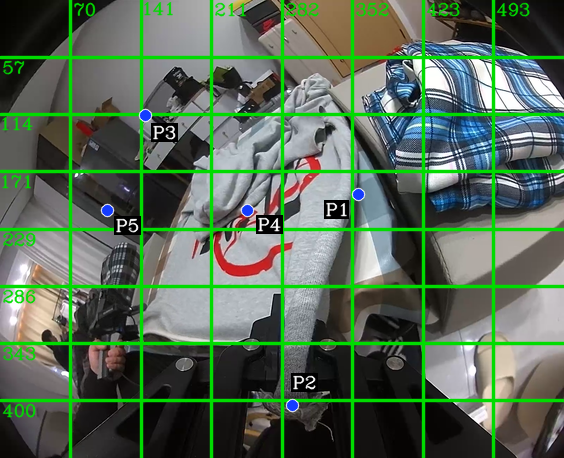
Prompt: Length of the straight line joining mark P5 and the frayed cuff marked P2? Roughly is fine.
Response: I'd say 124 inches.

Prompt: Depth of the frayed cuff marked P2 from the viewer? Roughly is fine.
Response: 3 inches or so.

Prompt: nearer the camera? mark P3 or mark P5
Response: Mark P3 is closest.

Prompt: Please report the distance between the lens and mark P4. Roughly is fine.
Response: 14 inches from the camera.

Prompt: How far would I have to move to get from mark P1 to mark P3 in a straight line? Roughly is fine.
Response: About 98 inches apart.

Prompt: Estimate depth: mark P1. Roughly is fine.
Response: It's roughly 10 inches from the lens.

